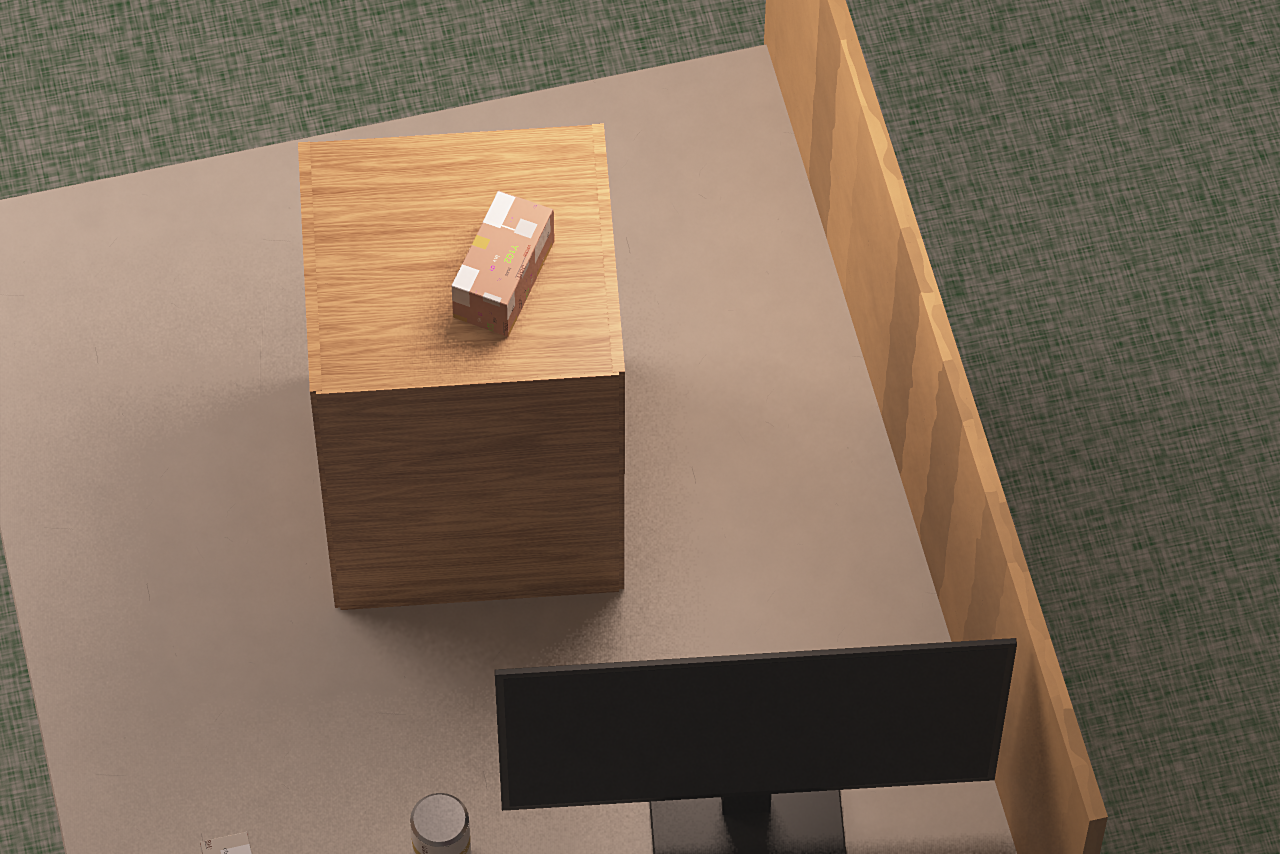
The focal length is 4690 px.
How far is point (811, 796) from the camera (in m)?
5.39
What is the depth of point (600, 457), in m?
5.24
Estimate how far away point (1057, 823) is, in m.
5.09
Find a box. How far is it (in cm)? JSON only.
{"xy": [503, 263], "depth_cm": 507.0}
